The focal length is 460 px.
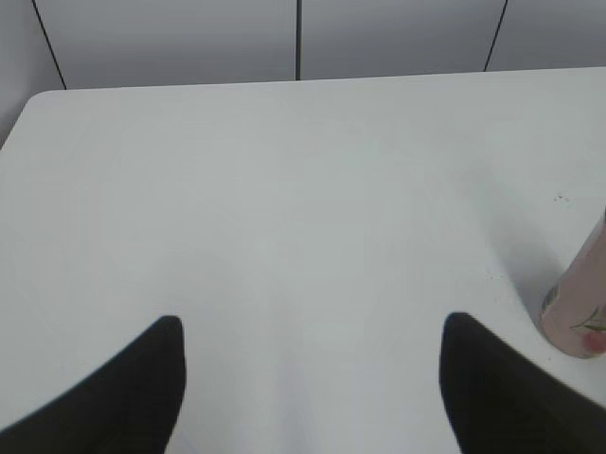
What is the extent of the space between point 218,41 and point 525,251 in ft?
1.71

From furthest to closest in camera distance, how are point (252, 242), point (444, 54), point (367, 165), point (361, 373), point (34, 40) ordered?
point (444, 54) > point (34, 40) > point (367, 165) > point (252, 242) > point (361, 373)

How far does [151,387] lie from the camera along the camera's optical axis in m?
0.10

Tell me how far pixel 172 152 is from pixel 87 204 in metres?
0.12

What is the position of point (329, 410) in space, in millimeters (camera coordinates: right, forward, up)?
(20, 352, -150)

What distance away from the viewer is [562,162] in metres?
0.58

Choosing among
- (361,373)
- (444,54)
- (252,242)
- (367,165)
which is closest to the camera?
(361,373)

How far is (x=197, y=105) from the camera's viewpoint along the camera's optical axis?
0.64 meters

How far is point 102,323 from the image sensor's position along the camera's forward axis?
1.307ft

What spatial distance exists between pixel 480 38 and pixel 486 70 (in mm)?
62

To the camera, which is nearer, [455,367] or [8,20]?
[455,367]

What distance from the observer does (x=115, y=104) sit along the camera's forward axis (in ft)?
2.08

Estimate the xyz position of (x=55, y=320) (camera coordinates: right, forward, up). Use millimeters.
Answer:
(-210, 399, -92)

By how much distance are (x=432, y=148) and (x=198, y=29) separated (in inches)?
15.30

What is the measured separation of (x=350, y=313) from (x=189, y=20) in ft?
1.67

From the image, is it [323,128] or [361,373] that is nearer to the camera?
[361,373]

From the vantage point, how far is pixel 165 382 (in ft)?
0.33

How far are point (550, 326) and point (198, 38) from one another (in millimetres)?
601

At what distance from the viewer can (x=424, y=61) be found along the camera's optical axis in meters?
0.77

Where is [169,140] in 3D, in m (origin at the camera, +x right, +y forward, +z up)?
(-0.166, 0.583, 0.089)

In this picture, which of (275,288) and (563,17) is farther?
(563,17)

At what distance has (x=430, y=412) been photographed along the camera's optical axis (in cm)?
35.4

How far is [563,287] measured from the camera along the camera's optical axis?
1.255 ft
